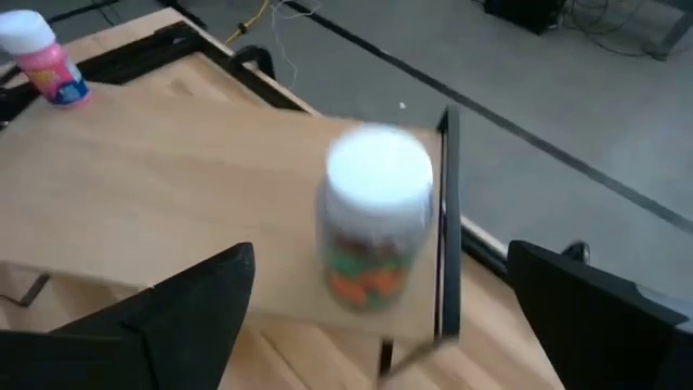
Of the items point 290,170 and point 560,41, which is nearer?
point 290,170

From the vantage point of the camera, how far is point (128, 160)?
305 millimetres

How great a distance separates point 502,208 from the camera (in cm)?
147.9

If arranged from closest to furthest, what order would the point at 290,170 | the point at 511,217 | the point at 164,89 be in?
the point at 290,170, the point at 164,89, the point at 511,217

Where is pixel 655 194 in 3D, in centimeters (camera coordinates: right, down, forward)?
(134.8, -0.7, 156.4)

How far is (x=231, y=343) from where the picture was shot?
9.1cm

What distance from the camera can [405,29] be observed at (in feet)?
7.313

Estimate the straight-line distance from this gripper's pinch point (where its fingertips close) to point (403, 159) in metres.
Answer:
0.074

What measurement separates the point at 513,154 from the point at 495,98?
40.3 cm

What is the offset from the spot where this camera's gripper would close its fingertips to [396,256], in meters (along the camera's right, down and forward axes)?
(0.012, 0.013, 0.075)

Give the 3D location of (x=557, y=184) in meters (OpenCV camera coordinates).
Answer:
(0.905, -0.051, 1.568)

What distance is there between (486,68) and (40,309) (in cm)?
217.1

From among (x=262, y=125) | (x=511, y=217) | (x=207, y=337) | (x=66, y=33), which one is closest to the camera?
(x=207, y=337)

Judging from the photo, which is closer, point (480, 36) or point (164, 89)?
point (164, 89)

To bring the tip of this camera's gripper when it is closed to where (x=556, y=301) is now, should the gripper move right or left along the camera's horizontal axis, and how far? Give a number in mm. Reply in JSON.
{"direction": "right", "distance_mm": 38}

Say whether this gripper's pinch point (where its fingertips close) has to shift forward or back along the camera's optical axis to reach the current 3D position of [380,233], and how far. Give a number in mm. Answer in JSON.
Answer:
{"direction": "forward", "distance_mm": 58}

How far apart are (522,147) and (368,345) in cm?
158.7

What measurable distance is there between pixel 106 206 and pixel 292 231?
0.151 meters

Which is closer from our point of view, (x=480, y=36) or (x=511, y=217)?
(x=511, y=217)

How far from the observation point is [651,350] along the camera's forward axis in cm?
6.2

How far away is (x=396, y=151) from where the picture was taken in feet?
0.573

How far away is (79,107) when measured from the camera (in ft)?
1.113

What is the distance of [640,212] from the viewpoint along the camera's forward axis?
150.1 centimetres

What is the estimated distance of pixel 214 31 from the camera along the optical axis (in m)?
2.122

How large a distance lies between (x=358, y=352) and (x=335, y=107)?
1558 mm

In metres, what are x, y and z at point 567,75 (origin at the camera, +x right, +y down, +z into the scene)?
(1.243, -0.703, 2.038)

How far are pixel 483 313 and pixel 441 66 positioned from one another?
6.214ft
